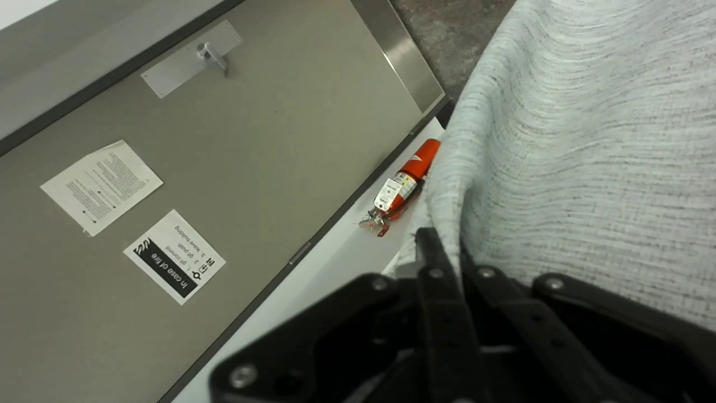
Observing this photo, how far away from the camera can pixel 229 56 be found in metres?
1.68

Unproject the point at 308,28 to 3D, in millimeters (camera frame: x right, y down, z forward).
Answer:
(-235, -791, 1871)

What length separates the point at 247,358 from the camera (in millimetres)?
92

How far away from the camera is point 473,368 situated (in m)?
0.08

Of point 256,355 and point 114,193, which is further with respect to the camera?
point 114,193

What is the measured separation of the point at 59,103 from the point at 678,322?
169.4 cm

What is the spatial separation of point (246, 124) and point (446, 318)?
1.71 meters

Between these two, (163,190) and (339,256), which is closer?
(163,190)

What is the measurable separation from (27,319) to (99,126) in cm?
66.2

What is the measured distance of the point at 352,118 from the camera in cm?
197.6

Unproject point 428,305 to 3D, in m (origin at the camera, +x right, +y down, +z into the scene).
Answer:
(0.017, 0.026, 0.104)

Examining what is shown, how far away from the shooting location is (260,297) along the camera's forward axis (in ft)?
5.57

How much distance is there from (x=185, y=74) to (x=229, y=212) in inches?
22.00

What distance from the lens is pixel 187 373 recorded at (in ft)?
5.03

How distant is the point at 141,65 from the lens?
1.50 m

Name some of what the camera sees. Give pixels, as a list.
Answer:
- curtain (582, 139)

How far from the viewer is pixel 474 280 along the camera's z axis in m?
0.12

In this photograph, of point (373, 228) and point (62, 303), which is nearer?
point (62, 303)
